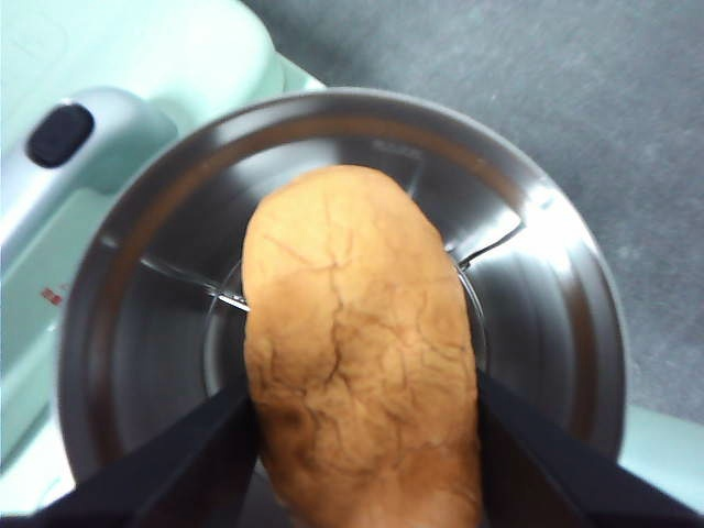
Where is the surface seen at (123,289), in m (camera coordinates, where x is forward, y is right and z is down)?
(0.147, -0.070, 0.008)

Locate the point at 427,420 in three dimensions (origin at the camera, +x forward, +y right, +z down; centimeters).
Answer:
(9.0, 1.2, 2.9)

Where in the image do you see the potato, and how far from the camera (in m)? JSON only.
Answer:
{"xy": [358, 341], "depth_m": 0.092}

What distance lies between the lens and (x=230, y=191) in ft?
0.514

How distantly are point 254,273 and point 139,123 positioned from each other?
0.334 feet

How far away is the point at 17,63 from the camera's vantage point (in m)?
0.197

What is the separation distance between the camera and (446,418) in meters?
0.092

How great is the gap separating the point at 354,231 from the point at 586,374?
8.7cm

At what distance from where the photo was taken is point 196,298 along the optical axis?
0.571ft

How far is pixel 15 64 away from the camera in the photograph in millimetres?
197

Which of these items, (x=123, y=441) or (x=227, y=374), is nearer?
(x=123, y=441)

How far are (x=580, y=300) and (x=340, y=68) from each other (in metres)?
0.216

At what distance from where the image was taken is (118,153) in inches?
6.60

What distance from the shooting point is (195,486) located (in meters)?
0.082

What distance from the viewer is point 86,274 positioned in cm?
13.4

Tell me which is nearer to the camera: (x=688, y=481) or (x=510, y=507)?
(x=510, y=507)

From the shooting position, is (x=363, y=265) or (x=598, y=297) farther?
(x=598, y=297)

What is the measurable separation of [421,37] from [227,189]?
7.88 inches
